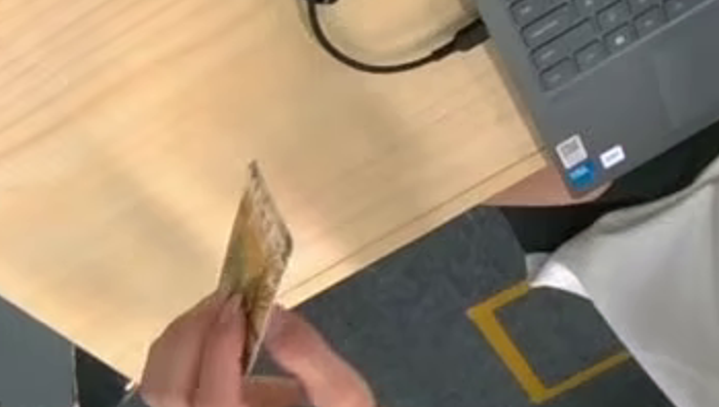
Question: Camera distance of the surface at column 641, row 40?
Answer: 51.1 cm

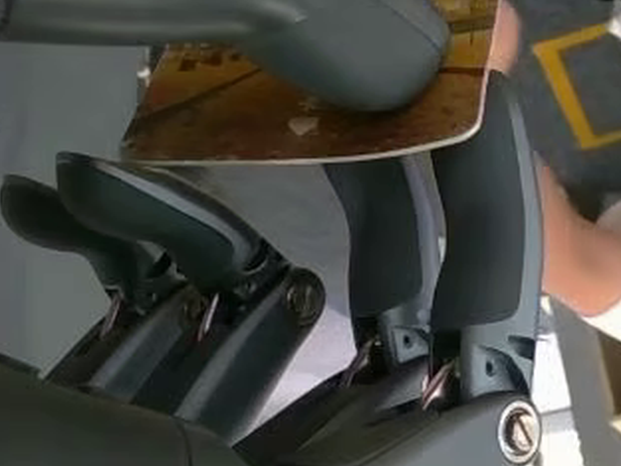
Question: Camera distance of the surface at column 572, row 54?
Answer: 197.8 cm

